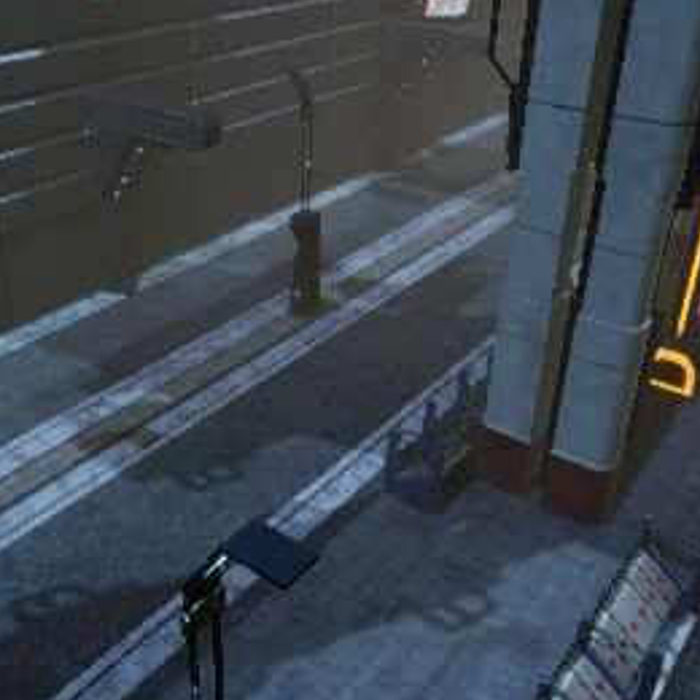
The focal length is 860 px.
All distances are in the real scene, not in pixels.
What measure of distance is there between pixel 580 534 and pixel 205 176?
13898 millimetres

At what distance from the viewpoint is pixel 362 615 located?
40.9 ft

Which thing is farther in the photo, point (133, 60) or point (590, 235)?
point (133, 60)

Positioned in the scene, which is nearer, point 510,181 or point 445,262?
point 445,262

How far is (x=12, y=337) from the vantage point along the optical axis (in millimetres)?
18773

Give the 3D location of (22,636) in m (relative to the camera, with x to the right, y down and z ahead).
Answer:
(-4.55, 3.95, 11.76)

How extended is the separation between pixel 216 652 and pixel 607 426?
8348 millimetres

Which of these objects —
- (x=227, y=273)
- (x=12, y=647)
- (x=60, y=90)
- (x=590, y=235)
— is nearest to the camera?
(x=12, y=647)

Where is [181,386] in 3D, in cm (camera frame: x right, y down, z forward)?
(-347, 72, 1734)

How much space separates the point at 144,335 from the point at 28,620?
825cm

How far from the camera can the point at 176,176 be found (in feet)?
72.3

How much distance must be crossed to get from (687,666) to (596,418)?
3579 millimetres

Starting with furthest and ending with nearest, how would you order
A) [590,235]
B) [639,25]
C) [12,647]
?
1. [590,235]
2. [12,647]
3. [639,25]

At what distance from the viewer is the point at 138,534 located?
13.6m

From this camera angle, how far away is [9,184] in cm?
1766

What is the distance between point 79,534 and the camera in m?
13.5

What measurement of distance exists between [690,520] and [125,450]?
9.71m

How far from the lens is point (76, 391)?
17042 millimetres

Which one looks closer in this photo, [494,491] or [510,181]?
[494,491]

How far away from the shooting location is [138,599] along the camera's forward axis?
12466mm

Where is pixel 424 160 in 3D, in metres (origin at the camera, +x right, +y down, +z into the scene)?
(2.54, -6.82, 30.84)

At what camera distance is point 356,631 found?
12.2 metres

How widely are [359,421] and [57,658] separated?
7116mm
